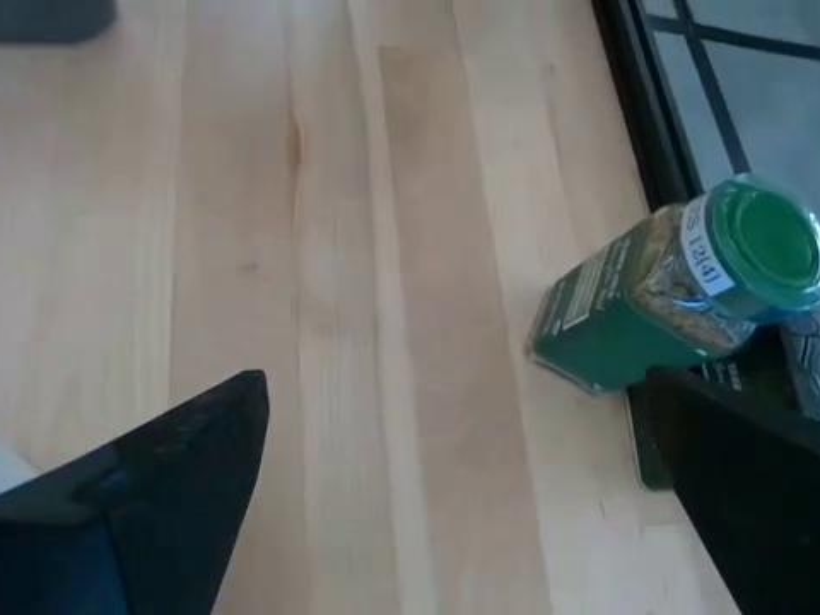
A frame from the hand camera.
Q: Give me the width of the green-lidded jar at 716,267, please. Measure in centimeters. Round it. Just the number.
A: 5
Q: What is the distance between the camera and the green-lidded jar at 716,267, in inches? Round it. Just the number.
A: 6
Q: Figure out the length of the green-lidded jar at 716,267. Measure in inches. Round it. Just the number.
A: 4
